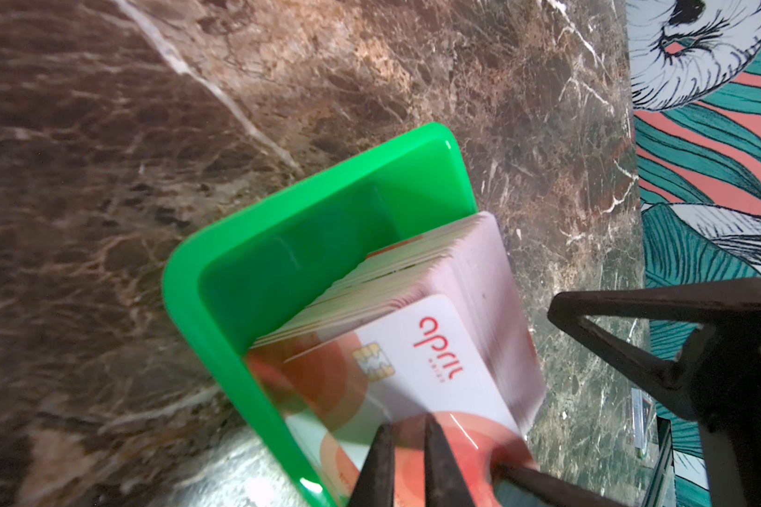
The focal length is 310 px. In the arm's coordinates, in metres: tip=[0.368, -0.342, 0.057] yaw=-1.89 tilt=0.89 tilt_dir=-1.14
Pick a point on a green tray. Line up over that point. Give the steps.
Green tray: pixel (323, 240)
Spot straight below the gripper: (406, 439)
Offset right in the picture ~ -0.011 m
Offset up in the picture ~ 0.061 m
Picture right, in the arm's axes = (cos(yaw), sin(yaw)) = (cos(-1.89), sin(-1.89)) = (-0.314, -0.949)
Picture up, in the arm's axes = (-sin(yaw), cos(yaw)) = (0.949, -0.314)
Move = offset right * picture right + offset up * picture up = -0.011 * (-0.314, -0.949) + 0.061 * (0.949, -0.314) = (0.061, -0.009) m
Target = tip + move = (0.368, -0.342) + (0.061, -0.009) = (0.429, -0.351) m
Length of the move = sqrt(0.061**2 + (-0.009)**2) = 0.062 m
Already lined up (within 0.02 m)? 0.062 >= 0.02, so no
